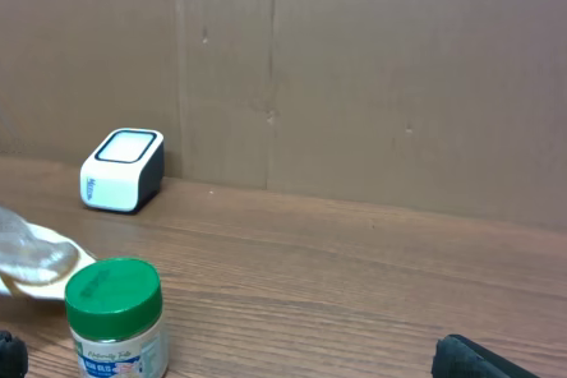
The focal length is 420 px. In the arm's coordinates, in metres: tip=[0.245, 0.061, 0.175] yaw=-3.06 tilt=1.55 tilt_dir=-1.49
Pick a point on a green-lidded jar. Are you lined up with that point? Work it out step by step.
Green-lidded jar: pixel (115, 310)
Going straight down, the gripper lands: below the picture
Gap right in the picture ≈ -0.078 m
Gap up in the picture ≈ 0.140 m
Picture right, in the arm's axes = (cos(yaw), sin(yaw)) = (cos(-3.06), sin(-3.06)) = (-0.997, -0.082)
Picture up, in the arm's axes = (-sin(yaw), cos(yaw)) = (0.082, -0.997)
Move = gap right × picture right + gap up × picture up = -0.078 × (-0.997, -0.082) + 0.140 × (0.082, -0.997) = (0.089, -0.133) m
New position = tip + move = (0.245, 0.061) + (0.089, -0.133) = (0.334, -0.072) m
Distance to move = √(0.089² + (-0.133)²) = 0.160 m
Lined up (within 0.02 m)? 0.160 ≥ 0.02, so no
